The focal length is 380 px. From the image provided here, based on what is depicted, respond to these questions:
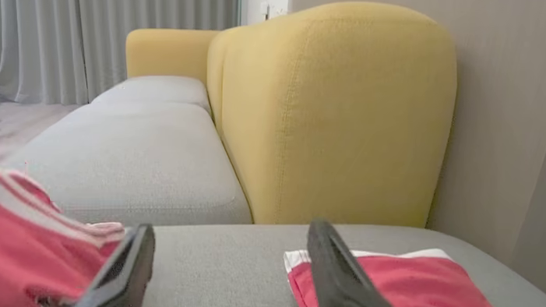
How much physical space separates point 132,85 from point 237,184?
1596mm

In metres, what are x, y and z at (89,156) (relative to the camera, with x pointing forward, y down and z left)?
(0.801, 0.007, 0.391)

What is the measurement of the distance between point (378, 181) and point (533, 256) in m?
0.223

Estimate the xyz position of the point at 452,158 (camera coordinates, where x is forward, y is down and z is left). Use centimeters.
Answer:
(65.6, 1.0, -28.4)

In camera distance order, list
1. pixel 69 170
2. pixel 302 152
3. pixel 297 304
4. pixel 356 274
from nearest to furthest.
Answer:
1. pixel 356 274
2. pixel 297 304
3. pixel 302 152
4. pixel 69 170

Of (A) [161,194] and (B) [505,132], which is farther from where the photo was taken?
(A) [161,194]

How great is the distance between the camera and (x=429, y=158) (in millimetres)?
640

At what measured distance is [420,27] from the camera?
598 mm

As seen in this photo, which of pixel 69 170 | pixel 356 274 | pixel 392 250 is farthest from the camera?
pixel 69 170

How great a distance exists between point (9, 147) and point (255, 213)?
2018 millimetres

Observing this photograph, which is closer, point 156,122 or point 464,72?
point 464,72

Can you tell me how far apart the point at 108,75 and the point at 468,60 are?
3.436 meters

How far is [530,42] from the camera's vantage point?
21.05 inches

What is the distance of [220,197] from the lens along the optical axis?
28.30 inches

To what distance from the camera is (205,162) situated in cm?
85.2

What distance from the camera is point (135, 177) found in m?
0.718

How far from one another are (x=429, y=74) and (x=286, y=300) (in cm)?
40.7

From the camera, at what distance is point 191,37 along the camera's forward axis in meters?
2.660

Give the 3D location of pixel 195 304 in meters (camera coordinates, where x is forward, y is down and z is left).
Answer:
(0.347, 0.139, 0.069)

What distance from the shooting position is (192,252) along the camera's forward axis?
434 mm

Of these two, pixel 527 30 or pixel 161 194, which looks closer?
pixel 527 30

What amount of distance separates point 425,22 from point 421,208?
290 mm

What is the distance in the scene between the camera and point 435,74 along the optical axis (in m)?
0.605
